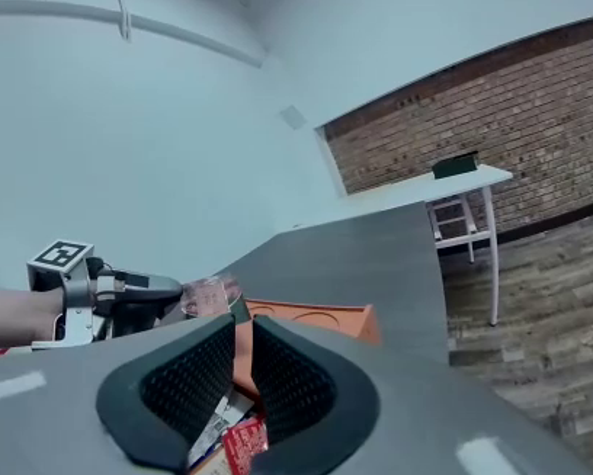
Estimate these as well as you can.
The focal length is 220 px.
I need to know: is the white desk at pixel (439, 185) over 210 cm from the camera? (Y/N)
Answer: N
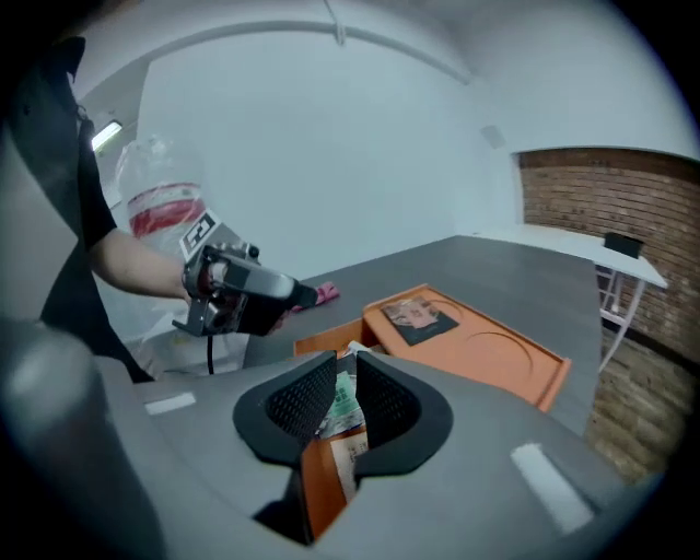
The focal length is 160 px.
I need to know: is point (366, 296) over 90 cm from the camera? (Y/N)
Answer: N
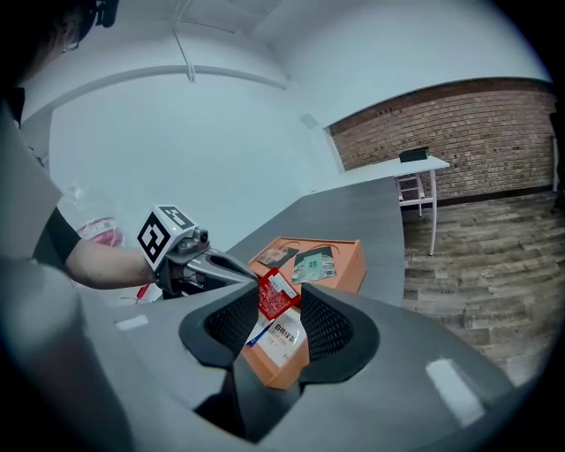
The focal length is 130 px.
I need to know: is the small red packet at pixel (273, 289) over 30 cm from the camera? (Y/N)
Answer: N
